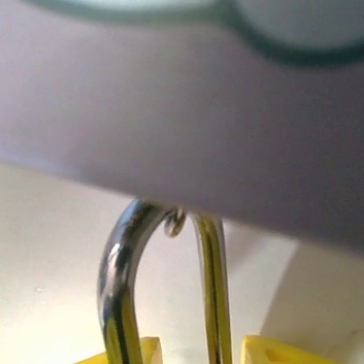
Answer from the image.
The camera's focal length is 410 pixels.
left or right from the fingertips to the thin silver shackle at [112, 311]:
left
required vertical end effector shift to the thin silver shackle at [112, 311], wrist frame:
3.2 cm up
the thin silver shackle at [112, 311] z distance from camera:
5.9 cm
